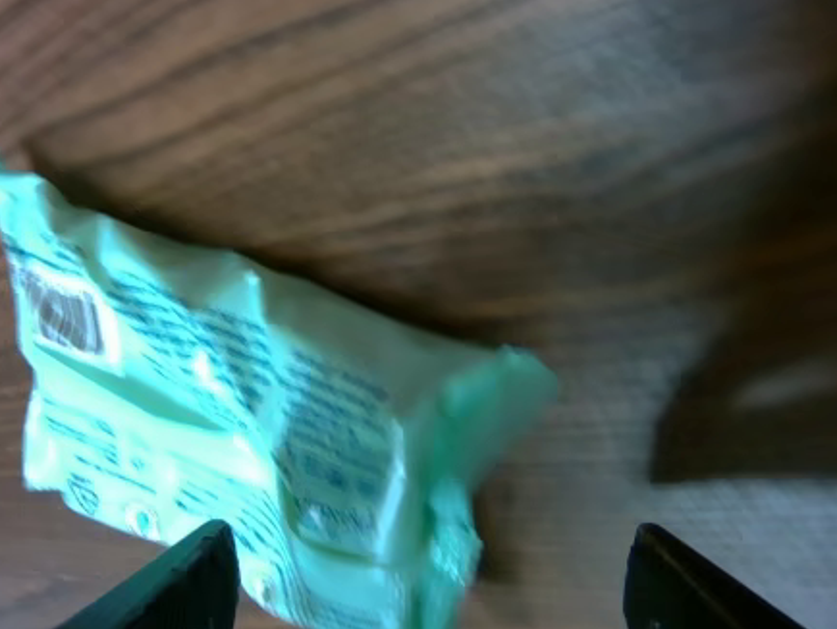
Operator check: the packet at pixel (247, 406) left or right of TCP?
left
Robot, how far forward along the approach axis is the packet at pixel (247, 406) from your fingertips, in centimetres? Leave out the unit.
1.2
